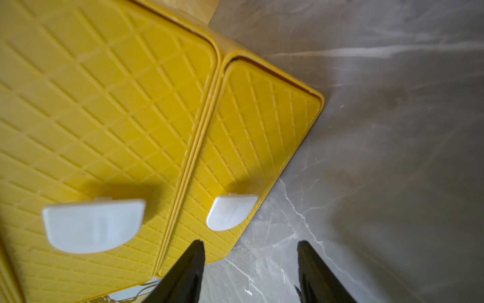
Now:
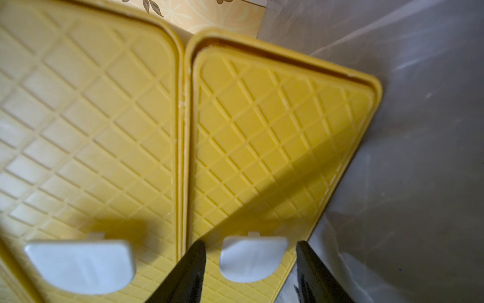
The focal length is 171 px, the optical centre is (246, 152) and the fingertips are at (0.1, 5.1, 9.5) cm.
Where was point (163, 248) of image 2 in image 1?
[161, 208]
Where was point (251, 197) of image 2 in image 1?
[238, 167]
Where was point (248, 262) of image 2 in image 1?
[228, 214]
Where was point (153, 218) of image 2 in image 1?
[161, 183]
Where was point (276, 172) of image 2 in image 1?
[258, 149]
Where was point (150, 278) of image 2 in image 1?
[140, 237]
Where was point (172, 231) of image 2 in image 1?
[173, 194]
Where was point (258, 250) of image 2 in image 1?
[237, 204]
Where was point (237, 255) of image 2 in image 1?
[222, 209]
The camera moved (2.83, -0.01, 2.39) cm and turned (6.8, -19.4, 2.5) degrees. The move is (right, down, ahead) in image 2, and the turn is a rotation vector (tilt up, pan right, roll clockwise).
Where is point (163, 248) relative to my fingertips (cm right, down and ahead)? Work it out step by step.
In image 1: (161, 208)
Lens distortion: small
With the camera's turn undone = (161, 208) rotated by (-6.8, 19.4, -2.5) degrees = (225, 227)
Shift in x = 225 - 163 = 62 px
Pixels from centre = 225 - 246 = -21 px
Depth = (focal length · move right - pixels from centre · move ahead) / shift = (171 · 2.83 - (-21) · 2.39) / 62 = (483.93 - (-50.19)) / 62 = 534.12 / 62 = 8.6 cm
Right of the camera ≈ -4.2 cm
Down from the camera ≈ 4.6 cm
From the fingertips = (right, down, depth) - fingertips = (-4.2, 4.6, 8.6) - (0.1, 5.1, 9.5) = (-4.3, -0.5, -0.9) cm
Between the fingers? maybe
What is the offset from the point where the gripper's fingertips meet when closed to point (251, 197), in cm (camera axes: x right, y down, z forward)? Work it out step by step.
In image 1: (238, 167)
Lens distortion: small
With the camera's turn undone = (238, 167) rotated by (-6.8, 19.4, -2.5) degrees = (299, 188)
Shift in x = 299 - 251 = 48 px
Pixels from centre = 299 - 246 = 53 px
Depth = (focal length · move right - pixels from centre · move ahead) / shift = (171 · 2.83 - 53 · 2.39) / 48 = (483.93 - 126.67) / 48 = 357.26 / 48 = 7.4 cm
Right of the camera = (x - centre x) · depth / focal length = (251 - 246) · 7.4 / 171 = 0.2 cm
Down from the camera = (y - centre y) · depth / focal length = (197 - 152) · 7.4 / 171 = 1.9 cm
From the fingertips = (right, down, depth) - fingertips = (0.2, 1.9, 7.4) - (0.1, 5.1, 9.5) = (0.1, -3.2, -2.1) cm
Between the fingers? no
